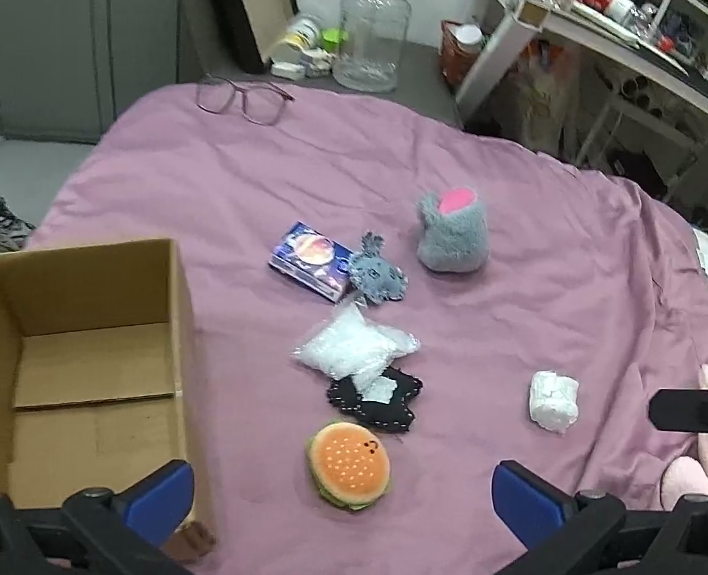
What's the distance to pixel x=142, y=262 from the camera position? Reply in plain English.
It's about 31.7 centimeters away.
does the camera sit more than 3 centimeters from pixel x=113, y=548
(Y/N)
Y
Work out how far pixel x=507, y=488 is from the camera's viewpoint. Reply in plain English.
I'd say 11.9 centimeters.
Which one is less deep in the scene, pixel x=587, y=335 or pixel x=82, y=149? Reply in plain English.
Pixel x=587, y=335, by the look of it.
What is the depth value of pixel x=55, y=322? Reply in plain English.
Estimated at 33.3 centimeters.
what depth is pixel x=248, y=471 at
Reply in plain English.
Looks like 31.0 centimeters.
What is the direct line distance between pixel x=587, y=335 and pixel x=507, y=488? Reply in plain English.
Close to 37.5 centimeters.
